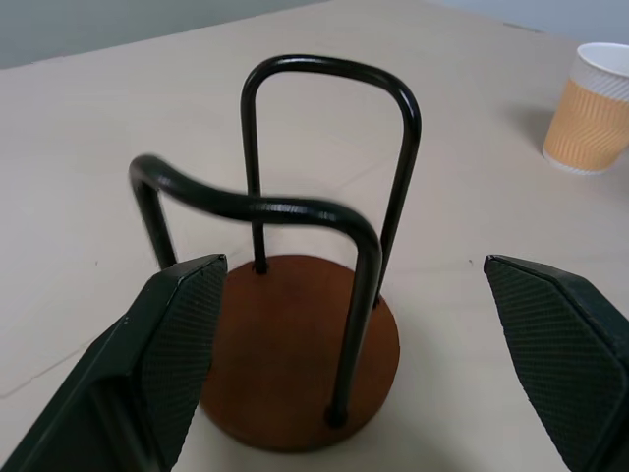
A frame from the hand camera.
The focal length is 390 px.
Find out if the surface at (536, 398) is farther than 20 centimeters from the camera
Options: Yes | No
No
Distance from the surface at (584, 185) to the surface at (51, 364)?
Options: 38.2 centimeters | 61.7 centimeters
38.2 centimeters
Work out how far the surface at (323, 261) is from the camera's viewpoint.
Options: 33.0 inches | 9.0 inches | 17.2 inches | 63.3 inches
9.0 inches
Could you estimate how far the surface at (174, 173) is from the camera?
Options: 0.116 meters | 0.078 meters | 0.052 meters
0.078 meters
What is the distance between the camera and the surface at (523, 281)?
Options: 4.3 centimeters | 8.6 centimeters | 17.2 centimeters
8.6 centimeters
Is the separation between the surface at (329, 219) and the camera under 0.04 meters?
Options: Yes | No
No
